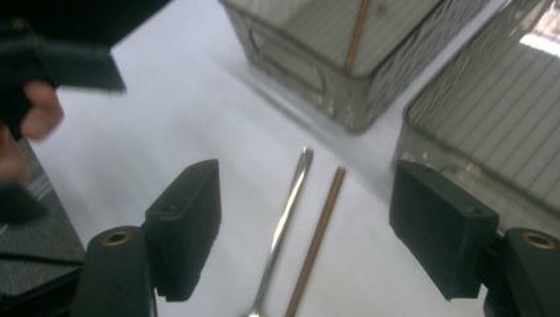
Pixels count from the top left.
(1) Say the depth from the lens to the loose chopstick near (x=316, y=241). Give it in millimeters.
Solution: 216 mm.
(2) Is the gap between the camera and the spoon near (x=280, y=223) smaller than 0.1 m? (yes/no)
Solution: No.
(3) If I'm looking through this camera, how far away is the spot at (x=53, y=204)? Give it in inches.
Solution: 44.3 in.
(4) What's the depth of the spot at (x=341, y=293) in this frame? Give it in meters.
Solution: 0.199 m.
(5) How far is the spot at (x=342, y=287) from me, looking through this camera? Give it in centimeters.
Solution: 20.1 cm.
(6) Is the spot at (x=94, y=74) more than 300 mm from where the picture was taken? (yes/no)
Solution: No.
